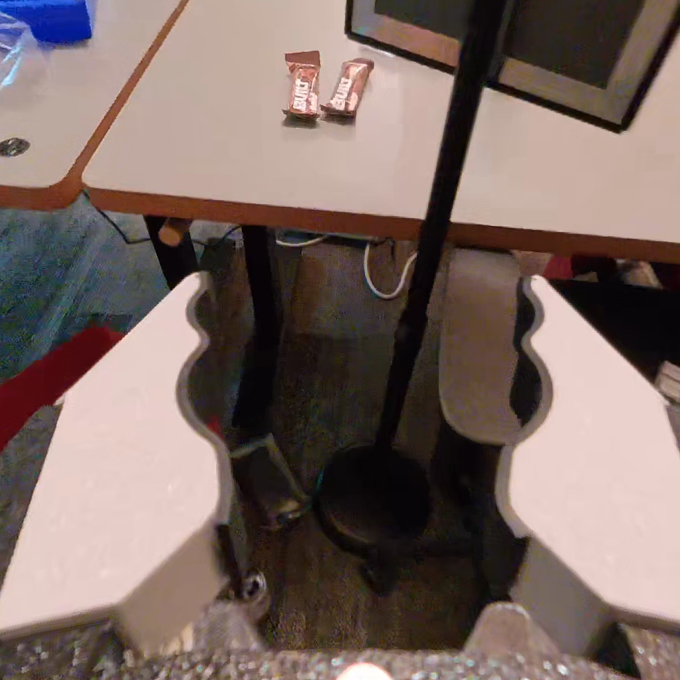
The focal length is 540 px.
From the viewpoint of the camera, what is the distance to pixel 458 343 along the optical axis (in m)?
0.503

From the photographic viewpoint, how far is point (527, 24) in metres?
0.386

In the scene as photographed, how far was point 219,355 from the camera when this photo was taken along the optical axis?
4.358ft

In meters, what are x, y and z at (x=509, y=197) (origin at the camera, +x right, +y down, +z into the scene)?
(0.193, -0.162, 0.590)

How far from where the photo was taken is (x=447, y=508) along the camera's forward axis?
1110mm

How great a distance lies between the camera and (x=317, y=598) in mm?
1015

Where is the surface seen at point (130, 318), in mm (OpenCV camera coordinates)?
(-526, -60, 1396)

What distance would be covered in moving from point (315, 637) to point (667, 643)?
41.17 inches

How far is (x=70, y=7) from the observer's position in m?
0.720

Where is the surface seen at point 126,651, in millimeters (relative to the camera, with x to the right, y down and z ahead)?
(-24, 36, 64)

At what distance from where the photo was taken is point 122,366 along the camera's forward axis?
0.332 feet

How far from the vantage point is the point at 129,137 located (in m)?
0.631

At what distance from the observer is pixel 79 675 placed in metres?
0.057
